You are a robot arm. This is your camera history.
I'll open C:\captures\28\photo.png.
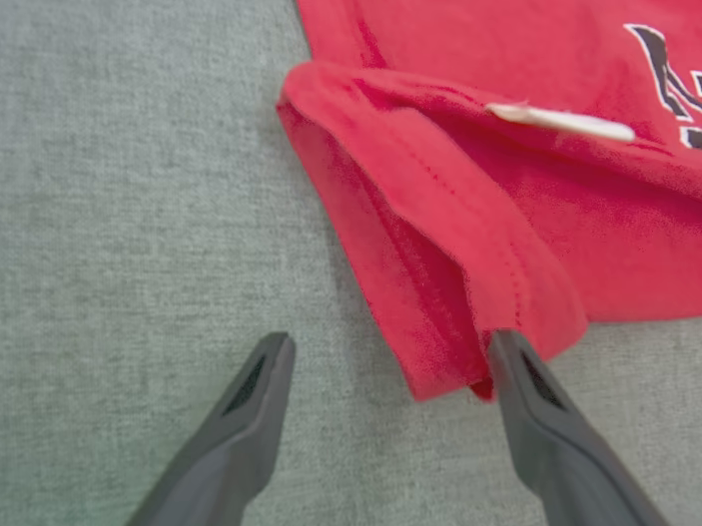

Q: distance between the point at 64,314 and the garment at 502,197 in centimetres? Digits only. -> 9.8
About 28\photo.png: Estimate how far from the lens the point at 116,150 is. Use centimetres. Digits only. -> 11.3
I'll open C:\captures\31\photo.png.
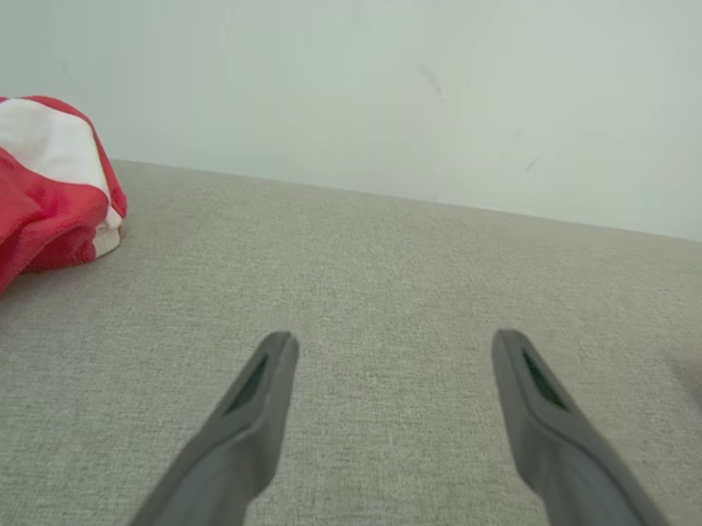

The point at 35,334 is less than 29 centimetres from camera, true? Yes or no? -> Yes.
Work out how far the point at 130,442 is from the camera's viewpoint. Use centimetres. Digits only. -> 18.7
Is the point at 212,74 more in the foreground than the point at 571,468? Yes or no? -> No.
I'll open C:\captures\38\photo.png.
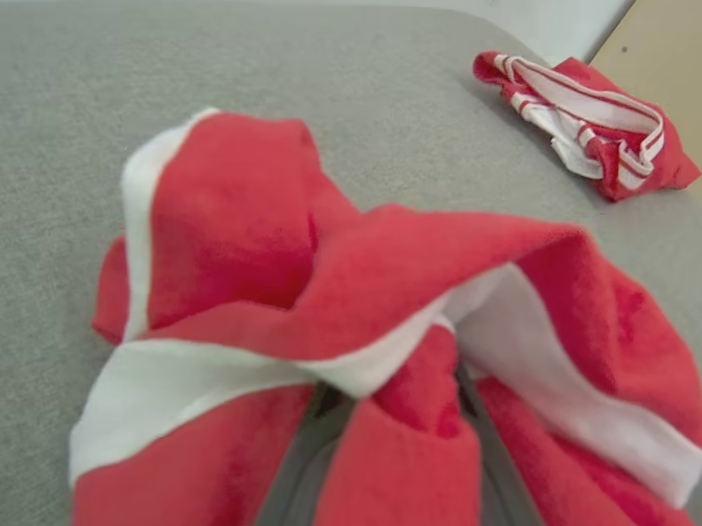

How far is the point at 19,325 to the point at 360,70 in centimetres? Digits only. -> 26.6
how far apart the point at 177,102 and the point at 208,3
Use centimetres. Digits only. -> 13.1
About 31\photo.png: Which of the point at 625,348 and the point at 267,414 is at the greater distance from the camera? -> point at 625,348
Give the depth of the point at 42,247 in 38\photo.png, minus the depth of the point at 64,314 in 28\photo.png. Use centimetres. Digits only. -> 6.7
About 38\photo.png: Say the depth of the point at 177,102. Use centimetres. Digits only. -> 24.5
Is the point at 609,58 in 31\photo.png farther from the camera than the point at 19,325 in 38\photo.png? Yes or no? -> Yes.
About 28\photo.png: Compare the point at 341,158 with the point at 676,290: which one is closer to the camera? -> point at 341,158
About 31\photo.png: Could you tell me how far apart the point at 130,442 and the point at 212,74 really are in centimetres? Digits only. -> 50.6
